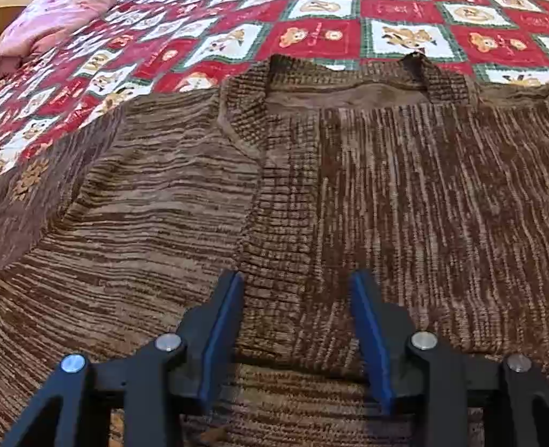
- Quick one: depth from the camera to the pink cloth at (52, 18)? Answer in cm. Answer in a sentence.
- The distance between the lens and the pink cloth at (52, 18) is 82.5 cm.
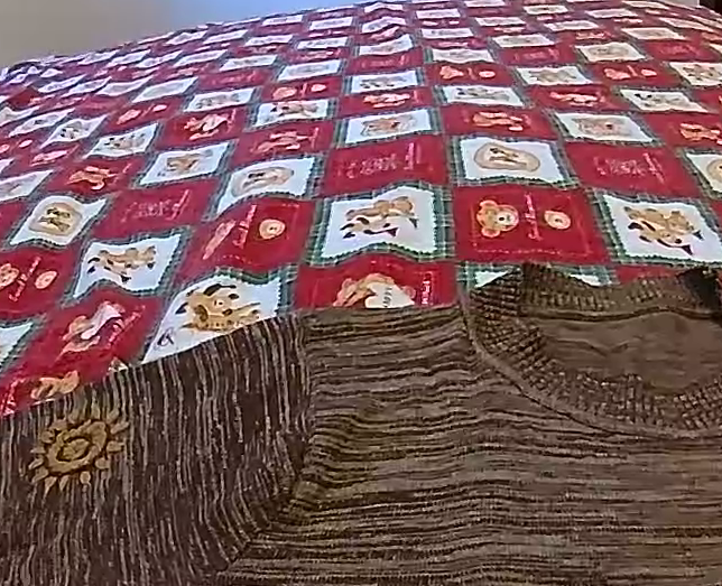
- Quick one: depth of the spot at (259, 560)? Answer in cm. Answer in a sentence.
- The distance between the lens and the spot at (259, 560) is 23.6 cm.
